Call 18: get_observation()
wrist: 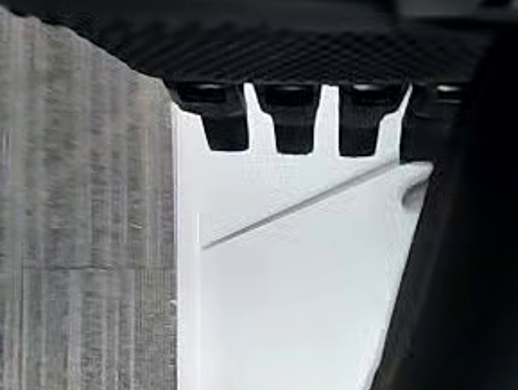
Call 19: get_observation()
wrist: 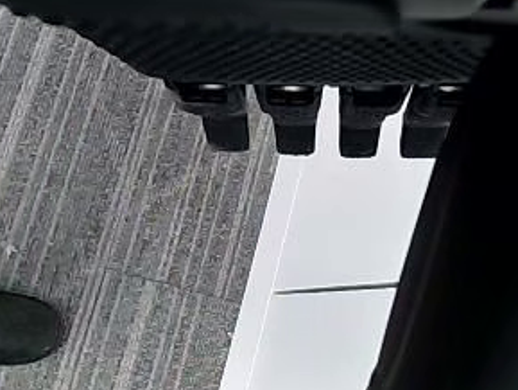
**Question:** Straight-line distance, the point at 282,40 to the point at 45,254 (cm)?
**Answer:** 56.0 centimeters

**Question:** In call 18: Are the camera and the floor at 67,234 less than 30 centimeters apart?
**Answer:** no

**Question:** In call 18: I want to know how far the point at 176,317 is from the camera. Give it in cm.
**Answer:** 61.7 centimeters

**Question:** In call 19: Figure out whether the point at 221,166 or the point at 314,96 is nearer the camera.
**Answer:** the point at 314,96

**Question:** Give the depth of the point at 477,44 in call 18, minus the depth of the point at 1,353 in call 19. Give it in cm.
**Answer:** -47.1 centimeters

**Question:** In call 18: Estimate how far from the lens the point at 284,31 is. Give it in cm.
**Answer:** 6.8 centimeters

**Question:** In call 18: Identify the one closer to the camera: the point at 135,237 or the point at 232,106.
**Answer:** the point at 232,106

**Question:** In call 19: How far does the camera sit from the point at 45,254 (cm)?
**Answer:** 57.8 centimeters

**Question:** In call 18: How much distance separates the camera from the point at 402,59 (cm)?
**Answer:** 7.2 centimeters

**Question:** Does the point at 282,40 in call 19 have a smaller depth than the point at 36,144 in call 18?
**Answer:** yes

